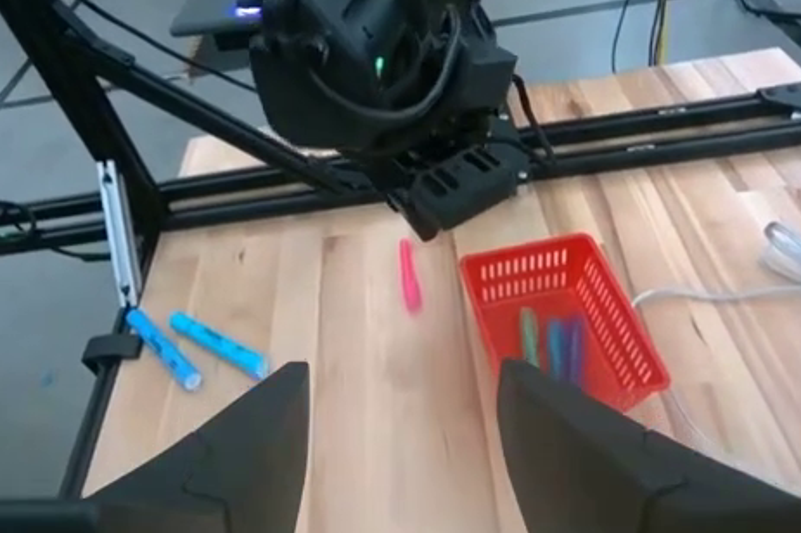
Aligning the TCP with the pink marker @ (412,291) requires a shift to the right.
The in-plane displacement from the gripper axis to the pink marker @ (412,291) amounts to 4 cm to the right and 14 cm down.
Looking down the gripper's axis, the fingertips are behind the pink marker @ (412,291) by 41 cm.
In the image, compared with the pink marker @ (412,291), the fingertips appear lower.
